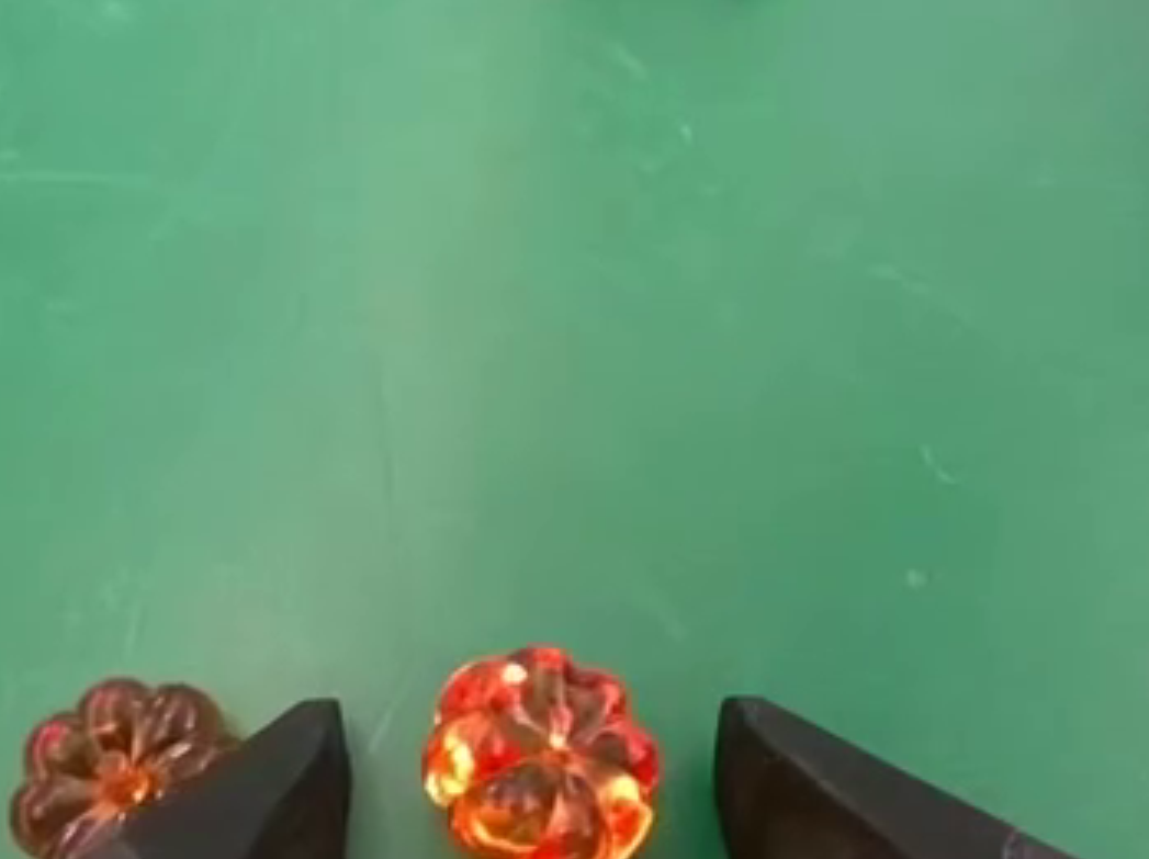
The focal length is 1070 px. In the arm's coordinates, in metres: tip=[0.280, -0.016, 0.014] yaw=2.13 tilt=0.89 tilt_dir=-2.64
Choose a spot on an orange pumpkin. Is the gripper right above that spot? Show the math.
Orange pumpkin: at (538, 771)
Going straight down, the gripper lands at: (531, 751)
Offset right in the image ≈ 0.000 m
Offset up in the image ≈ -0.006 m
Image right, in the arm's axes = (cos(yaw), sin(yaw)) = (cos(2.13), sin(2.13)) = (-0.531, 0.848)
Image up, in the arm's axes = (-sin(yaw), cos(yaw)) = (-0.848, -0.531)
Move = offset right × image right + offset up × image up = 0.000 × (-0.531, 0.848) + (-0.006) × (-0.848, -0.531) = (0.005, 0.003) m
Goal = tip + move = (0.280, -0.016) + (0.005, 0.003) = (0.285, -0.013) m
Distance to move = √(0.005² + 0.003²) = 0.006 m
Lined up (within 0.02 m)? 0.006 < 0.02, so yes
